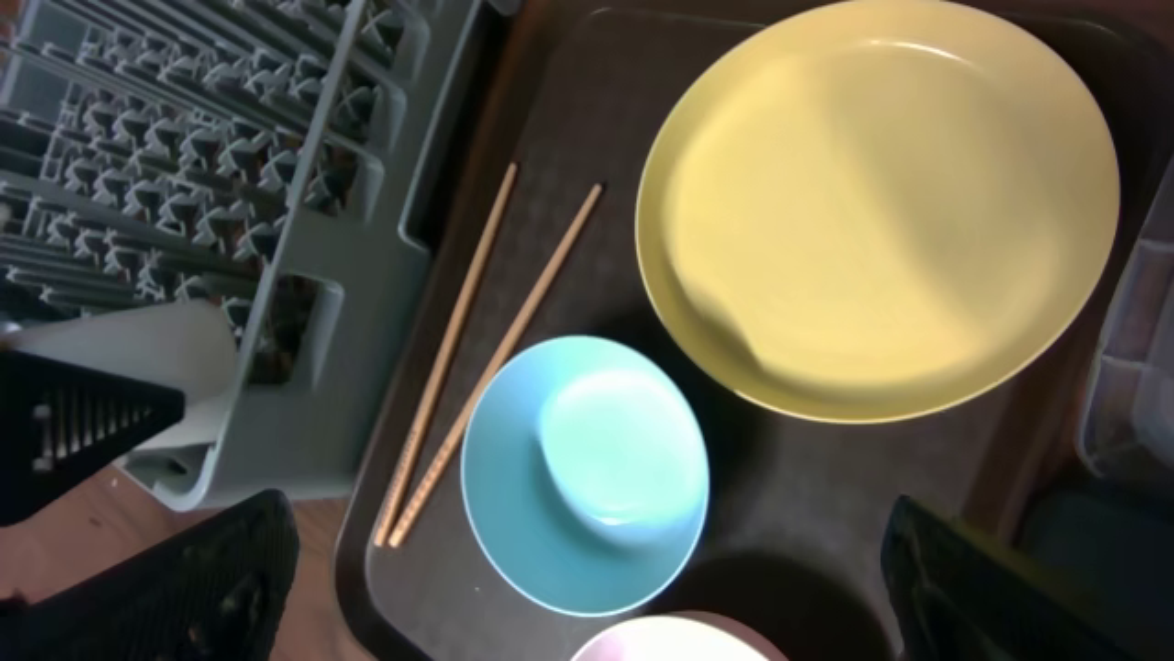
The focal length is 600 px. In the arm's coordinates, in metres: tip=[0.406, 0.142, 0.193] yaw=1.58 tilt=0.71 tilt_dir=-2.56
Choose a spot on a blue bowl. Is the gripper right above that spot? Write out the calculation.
Blue bowl: pixel (584, 467)
Going straight down, the gripper lands at: (765, 466)
Gap right in the picture ≈ -0.090 m
Gap up in the picture ≈ -0.004 m
Picture right, in the arm's axes = (cos(yaw), sin(yaw)) = (cos(1.58), sin(1.58)) = (-0.009, 1.000)
Picture up, in the arm's axes = (-sin(yaw), cos(yaw)) = (-1.000, -0.009)
Move = gap right * picture right + gap up * picture up = -0.090 * (-0.009, 1.000) + (-0.004) * (-1.000, -0.009) = (0.005, -0.090) m
Goal = tip + move = (0.406, 0.142) + (0.005, -0.090) = (0.411, 0.052) m
Length of the move = sqrt(0.005^2 + (-0.090)^2) = 0.090 m
Lined up (within 0.02 m)? 0.090 >= 0.02, so no
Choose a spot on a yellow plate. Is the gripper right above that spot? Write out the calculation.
Yellow plate: pixel (877, 202)
Going straight down, the gripper lands at: (765, 466)
Gap right in the picture ≈ 0.054 m
Gap up in the picture ≈ 0.117 m
Picture right, in the arm's axes = (cos(yaw), sin(yaw)) = (cos(1.58), sin(1.58)) = (-0.009, 1.000)
Picture up, in the arm's axes = (-sin(yaw), cos(yaw)) = (-1.000, -0.009)
Move = gap right * picture right + gap up * picture up = 0.054 * (-0.009, 1.000) + 0.117 * (-1.000, -0.009) = (-0.117, 0.053) m
Goal = tip + move = (0.406, 0.142) + (-0.117, 0.053) = (0.289, 0.195) m
Length of the move = sqrt((-0.117)^2 + 0.053^2) = 0.128 m
Lined up (within 0.02 m)? 0.128 >= 0.02, so no
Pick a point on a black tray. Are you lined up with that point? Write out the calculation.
Black tray: pixel (600, 67)
Going straight down, the gripper lands at: (765, 466)
Gap right in the picture ≈ -0.080 m
Gap up in the picture ≈ 0.216 m
Picture right, in the arm's axes = (cos(yaw), sin(yaw)) = (cos(1.58), sin(1.58)) = (-0.009, 1.000)
Picture up, in the arm's axes = (-sin(yaw), cos(yaw)) = (-1.000, -0.009)
Move = gap right * picture right + gap up * picture up = -0.080 * (-0.009, 1.000) + 0.216 * (-1.000, -0.009) = (-0.215, -0.082) m
Goal = tip + move = (0.406, 0.142) + (-0.215, -0.082) = (0.191, 0.060) m
Length of the move = sqrt((-0.215)^2 + (-0.082)^2) = 0.230 m
Lined up (within 0.02 m)? 0.230 >= 0.02, so no
